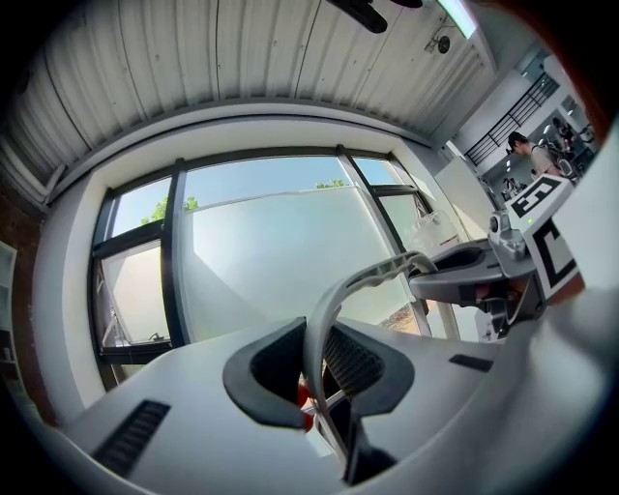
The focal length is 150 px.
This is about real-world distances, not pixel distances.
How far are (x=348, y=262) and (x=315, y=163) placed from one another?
107.3cm

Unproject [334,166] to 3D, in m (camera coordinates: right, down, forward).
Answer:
(0.254, -0.864, 1.475)

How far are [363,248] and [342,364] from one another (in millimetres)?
1155

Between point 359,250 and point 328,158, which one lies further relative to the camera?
point 328,158

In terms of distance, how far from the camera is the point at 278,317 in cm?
82.2

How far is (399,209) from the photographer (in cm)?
148.1

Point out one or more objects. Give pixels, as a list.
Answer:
- thin white rim strip (329, 297)

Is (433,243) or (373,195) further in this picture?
(373,195)

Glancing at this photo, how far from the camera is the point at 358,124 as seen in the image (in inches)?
53.21

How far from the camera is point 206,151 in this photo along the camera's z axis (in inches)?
40.22

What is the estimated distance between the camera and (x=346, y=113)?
121.1 centimetres

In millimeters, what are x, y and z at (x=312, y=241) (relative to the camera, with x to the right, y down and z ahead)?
(14, -32, 1066)

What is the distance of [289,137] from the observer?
4.062 ft

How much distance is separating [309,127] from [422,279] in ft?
5.197

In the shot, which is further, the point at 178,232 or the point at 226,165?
the point at 226,165

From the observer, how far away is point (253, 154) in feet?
4.013

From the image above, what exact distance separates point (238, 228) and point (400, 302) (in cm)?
140.0

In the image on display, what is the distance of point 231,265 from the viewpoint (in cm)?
86.7
